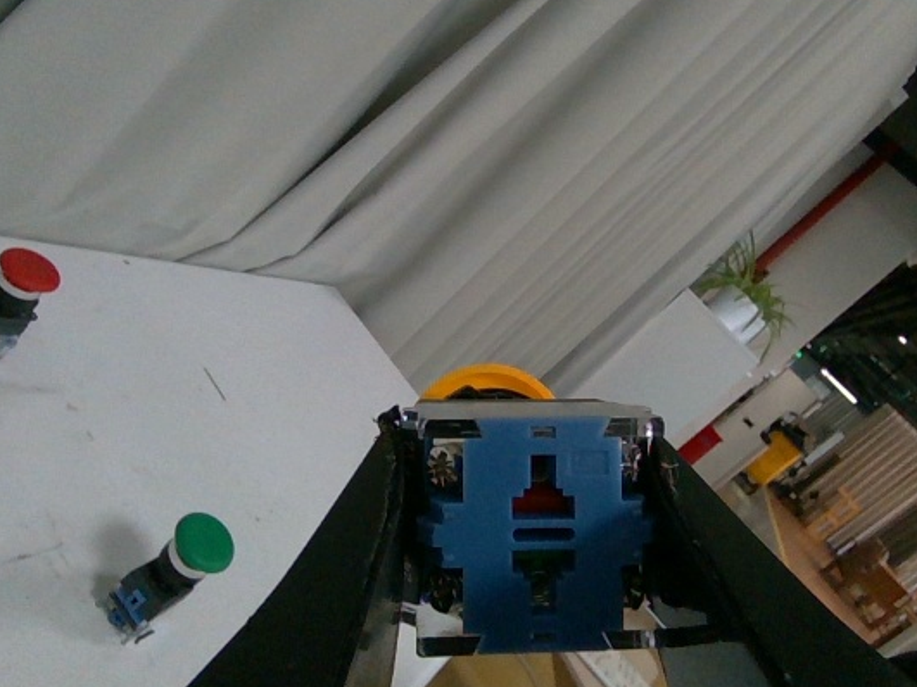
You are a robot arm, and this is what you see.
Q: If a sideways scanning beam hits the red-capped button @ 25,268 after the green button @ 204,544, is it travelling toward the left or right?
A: Left.
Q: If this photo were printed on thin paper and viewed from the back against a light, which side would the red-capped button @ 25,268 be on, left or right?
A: Right.
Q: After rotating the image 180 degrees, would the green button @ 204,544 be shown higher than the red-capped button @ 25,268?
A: Yes.
